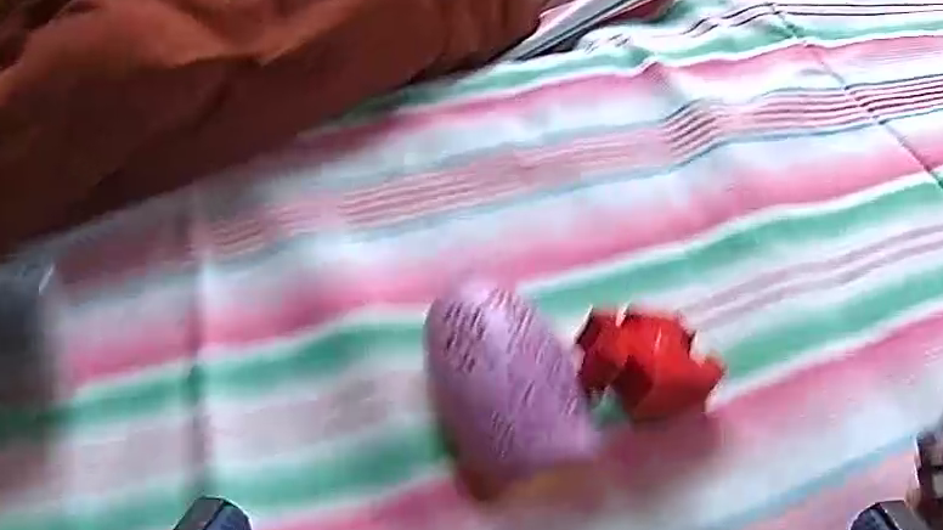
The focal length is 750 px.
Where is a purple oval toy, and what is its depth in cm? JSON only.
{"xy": [509, 402], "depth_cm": 20.8}
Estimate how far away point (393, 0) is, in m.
0.323
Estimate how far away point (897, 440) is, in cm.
22.9
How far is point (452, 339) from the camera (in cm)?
22.1
